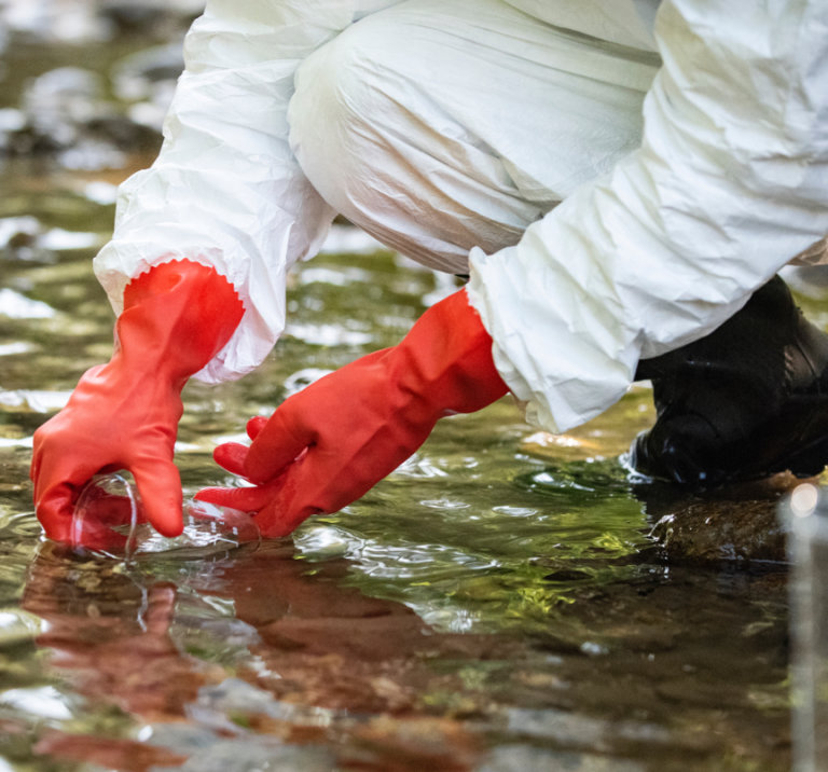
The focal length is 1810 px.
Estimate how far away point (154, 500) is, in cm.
134.3
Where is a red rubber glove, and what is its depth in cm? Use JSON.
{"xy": [361, 419], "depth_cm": 134.5}
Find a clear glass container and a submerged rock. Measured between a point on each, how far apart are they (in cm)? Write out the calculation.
Clear glass container: pixel (136, 536), depth ≈ 138.4 cm
Submerged rock: pixel (719, 522), depth ≈ 143.6 cm
Gap in the image plane ≈ 45.4 cm
Depth gap = 143.6 − 138.4 = 5.2 cm
Total distance = √(gap in the image plane² + depth gap²) = √(45.4² + 5.2²) = 45.7 cm
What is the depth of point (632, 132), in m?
1.429
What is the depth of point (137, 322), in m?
1.395
